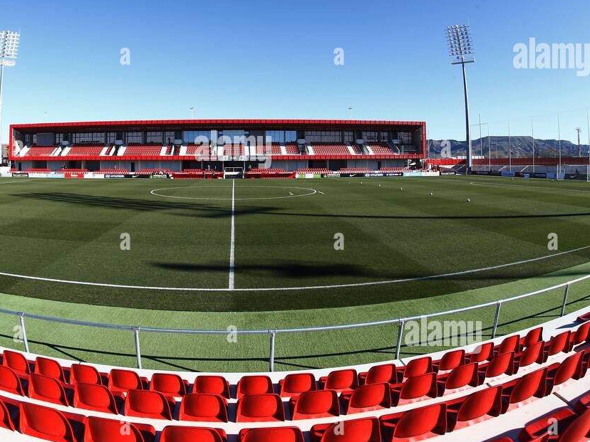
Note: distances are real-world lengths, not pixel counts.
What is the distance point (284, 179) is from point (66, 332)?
193 ft

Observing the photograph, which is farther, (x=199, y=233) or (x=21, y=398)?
(x=199, y=233)

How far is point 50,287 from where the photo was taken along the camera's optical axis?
10.8 metres

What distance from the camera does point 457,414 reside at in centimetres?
601

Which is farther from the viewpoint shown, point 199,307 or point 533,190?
point 533,190

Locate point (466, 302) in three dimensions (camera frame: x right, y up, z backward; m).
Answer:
(4.75, -2.23, -11.81)

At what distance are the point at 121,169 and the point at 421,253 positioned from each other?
227 feet

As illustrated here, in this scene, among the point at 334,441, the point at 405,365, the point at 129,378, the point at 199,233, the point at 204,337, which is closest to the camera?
the point at 334,441

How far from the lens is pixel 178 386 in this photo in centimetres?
595

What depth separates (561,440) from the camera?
16.4 feet

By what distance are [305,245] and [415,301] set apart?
7.02 metres

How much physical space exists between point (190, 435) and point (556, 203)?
38623mm

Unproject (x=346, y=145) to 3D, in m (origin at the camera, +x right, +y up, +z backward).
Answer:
(10.47, 16.87, -80.53)

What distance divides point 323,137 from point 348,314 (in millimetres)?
72272

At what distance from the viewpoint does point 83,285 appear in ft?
36.5

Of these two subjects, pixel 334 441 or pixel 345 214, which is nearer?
pixel 334 441

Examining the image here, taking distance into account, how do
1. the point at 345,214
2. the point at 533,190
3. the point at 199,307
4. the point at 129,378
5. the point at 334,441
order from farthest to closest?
the point at 533,190, the point at 345,214, the point at 199,307, the point at 129,378, the point at 334,441

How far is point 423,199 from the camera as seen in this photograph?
36365 millimetres

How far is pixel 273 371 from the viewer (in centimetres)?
754

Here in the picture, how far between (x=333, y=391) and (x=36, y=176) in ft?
253

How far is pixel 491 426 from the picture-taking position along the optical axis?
19.7 ft

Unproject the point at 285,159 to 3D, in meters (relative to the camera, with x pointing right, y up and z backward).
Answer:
(-2.54, 13.10, -74.44)

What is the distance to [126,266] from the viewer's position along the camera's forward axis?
13190mm
